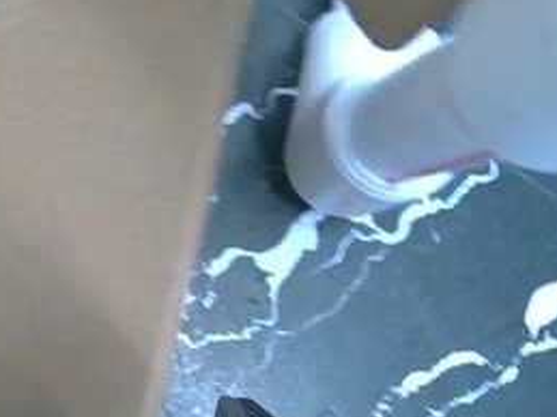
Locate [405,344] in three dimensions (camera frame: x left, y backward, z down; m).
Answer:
(-0.035, -0.272, 0.039)

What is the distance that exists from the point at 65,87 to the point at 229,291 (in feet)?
0.27

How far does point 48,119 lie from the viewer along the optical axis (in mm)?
201

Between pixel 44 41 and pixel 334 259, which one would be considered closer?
pixel 44 41

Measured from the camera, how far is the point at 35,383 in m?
0.19

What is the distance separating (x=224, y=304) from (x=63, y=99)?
0.274 feet

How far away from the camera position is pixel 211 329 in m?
0.26

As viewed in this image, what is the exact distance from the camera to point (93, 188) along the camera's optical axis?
0.20 metres

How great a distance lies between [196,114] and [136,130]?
0.043 ft

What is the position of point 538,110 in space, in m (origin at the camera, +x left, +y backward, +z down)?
(-0.034, -0.138, -0.013)

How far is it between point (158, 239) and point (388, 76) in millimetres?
59

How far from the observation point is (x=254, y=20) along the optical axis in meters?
0.27

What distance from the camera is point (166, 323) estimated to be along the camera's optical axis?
19.6 cm

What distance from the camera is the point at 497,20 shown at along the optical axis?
142 mm

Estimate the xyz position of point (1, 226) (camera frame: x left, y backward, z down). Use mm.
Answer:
(60, -198, 4)

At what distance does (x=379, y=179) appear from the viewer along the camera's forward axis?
0.22m

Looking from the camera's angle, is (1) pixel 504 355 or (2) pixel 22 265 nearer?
(2) pixel 22 265

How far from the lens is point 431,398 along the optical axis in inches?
10.73

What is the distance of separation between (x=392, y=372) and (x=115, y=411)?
0.10 m

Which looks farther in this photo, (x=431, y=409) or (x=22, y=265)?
(x=431, y=409)

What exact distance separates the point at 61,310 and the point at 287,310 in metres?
0.09
